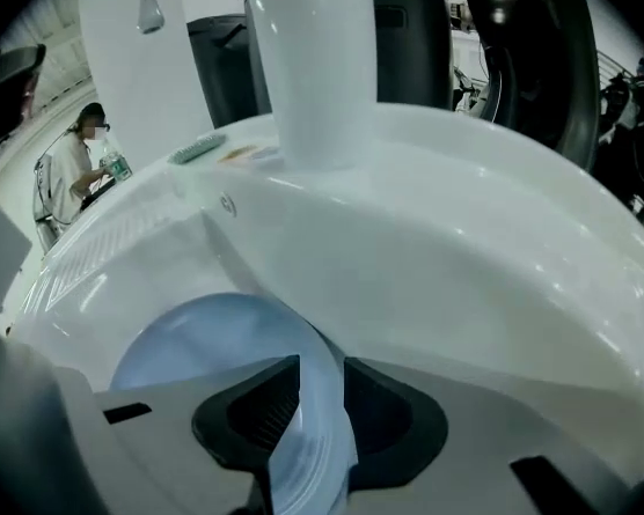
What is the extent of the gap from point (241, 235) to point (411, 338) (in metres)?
0.144

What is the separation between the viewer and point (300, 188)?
75mm

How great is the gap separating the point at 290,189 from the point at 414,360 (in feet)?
0.372

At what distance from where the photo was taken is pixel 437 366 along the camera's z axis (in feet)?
0.242

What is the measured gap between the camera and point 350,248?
0.223 ft

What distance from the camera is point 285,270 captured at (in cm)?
11.5

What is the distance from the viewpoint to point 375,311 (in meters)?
0.073

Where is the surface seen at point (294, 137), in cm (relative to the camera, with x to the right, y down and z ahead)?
(-1.3, -5.8, 7.5)

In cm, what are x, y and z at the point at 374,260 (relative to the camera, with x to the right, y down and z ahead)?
(1.9, 0.1, 6.2)

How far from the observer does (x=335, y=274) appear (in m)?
0.081

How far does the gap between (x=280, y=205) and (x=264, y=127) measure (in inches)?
6.53

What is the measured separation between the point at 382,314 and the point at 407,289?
0.064 ft

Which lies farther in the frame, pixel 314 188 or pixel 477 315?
pixel 314 188

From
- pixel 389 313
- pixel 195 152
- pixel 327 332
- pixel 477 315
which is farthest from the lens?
pixel 195 152

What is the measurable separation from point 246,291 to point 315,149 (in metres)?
0.181

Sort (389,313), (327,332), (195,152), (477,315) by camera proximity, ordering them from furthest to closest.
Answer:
(195,152), (327,332), (389,313), (477,315)

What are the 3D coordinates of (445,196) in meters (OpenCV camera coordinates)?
(0.046, -0.023, 0.056)

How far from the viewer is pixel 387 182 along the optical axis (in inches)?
2.61

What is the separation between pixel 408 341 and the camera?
0.218ft

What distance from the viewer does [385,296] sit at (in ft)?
0.214

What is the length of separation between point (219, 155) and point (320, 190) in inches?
6.96

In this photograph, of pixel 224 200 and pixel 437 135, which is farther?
pixel 224 200

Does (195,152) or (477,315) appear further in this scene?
(195,152)
